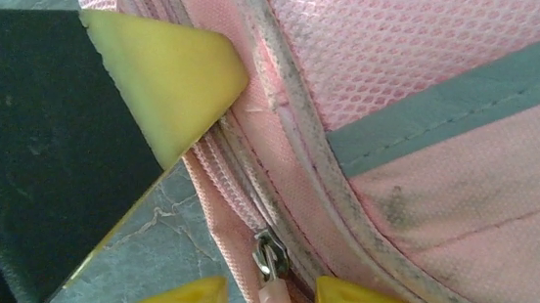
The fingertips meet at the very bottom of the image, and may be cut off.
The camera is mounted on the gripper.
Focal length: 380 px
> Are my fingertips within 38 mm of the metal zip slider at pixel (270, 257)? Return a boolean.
true
